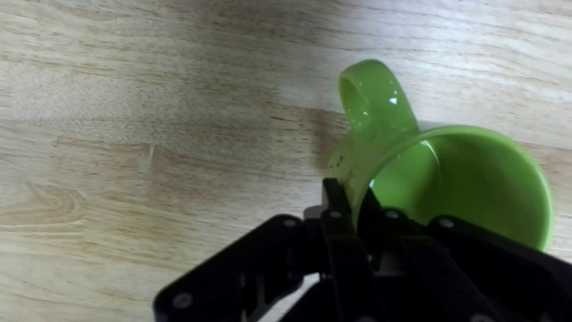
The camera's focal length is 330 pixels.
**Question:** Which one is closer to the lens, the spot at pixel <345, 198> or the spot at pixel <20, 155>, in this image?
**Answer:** the spot at pixel <345, 198>

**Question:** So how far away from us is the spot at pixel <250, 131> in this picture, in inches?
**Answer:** roughly 10.9 inches

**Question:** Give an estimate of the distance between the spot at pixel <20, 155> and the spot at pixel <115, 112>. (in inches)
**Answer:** roughly 3.7 inches

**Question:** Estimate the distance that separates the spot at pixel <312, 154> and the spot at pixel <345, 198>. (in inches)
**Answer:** roughly 5.3 inches

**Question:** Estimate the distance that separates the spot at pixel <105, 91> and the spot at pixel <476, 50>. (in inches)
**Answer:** roughly 12.1 inches

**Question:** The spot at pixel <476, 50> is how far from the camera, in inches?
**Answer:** roughly 10.3 inches

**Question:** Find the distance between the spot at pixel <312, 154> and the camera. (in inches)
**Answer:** roughly 11.0 inches

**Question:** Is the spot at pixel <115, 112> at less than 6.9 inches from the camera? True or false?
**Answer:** false

